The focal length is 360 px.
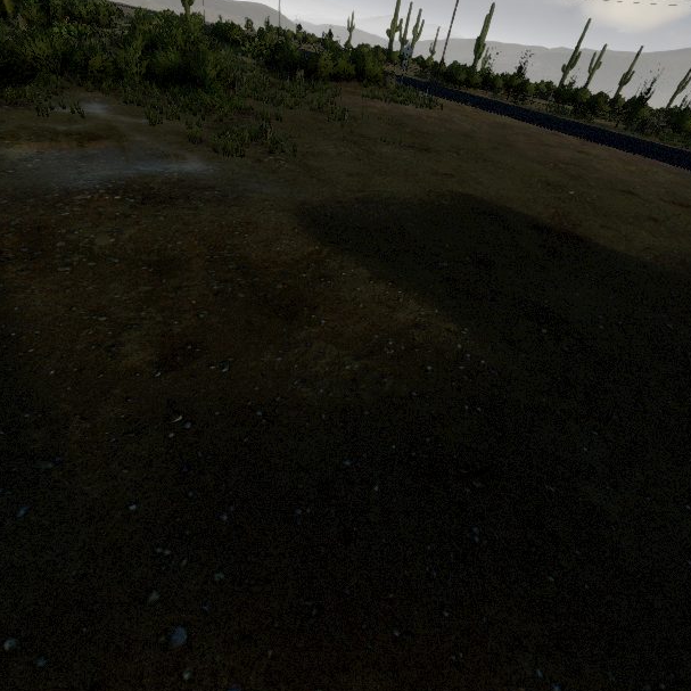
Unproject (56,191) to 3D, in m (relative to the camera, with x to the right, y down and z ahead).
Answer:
(-5.00, -2.66, 6.24)

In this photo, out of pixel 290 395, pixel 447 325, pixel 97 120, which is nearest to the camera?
pixel 290 395

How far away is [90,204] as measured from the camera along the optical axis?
19.6ft

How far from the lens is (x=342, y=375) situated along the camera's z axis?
3770 mm

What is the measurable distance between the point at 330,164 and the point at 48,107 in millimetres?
8839

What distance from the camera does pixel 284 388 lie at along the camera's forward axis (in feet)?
11.7

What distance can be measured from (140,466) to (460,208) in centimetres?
839

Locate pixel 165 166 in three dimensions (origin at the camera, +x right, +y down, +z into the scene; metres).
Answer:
(-4.00, -3.98, 8.05)

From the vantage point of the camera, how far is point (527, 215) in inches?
347

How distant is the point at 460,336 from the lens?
4.54 m

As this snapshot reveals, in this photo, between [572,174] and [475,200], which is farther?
[572,174]

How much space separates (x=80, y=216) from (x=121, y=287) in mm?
2244

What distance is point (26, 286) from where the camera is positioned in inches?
165

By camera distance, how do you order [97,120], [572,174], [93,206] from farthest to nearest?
[572,174], [97,120], [93,206]

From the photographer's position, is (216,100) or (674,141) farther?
(674,141)

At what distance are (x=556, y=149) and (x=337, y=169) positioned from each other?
1226cm

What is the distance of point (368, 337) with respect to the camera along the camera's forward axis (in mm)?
4318

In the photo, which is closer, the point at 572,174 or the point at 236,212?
the point at 236,212

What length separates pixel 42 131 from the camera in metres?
8.99

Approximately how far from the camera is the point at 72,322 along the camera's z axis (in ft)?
12.7

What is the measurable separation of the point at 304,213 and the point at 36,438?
18.0 feet

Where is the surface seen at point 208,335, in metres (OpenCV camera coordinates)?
(-1.52, -0.11, 4.03)

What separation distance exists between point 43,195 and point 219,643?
23.9 feet
